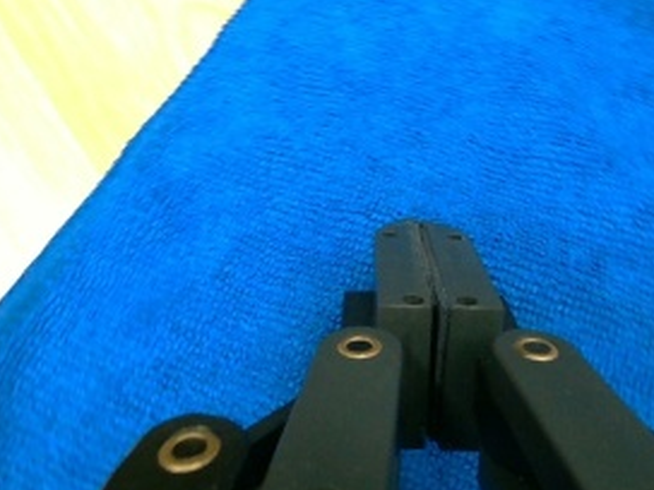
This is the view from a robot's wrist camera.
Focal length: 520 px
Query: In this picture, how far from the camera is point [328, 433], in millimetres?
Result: Roughly 59 mm from the viewpoint.
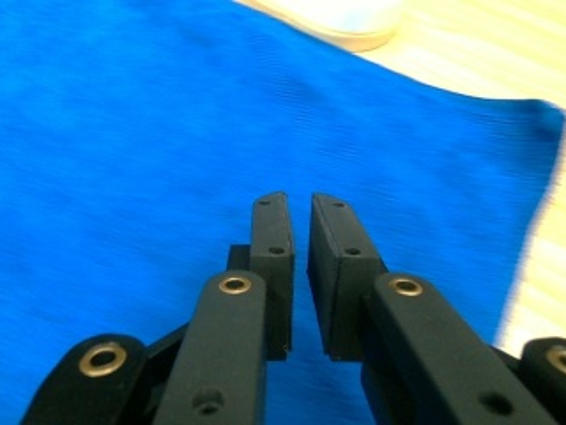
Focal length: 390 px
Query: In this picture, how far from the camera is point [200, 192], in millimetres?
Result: Roughly 153 mm from the viewpoint.
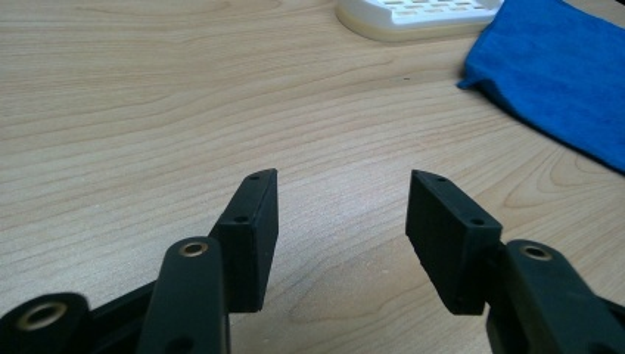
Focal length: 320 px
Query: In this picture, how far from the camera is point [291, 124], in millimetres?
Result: Roughly 177 mm from the viewpoint.
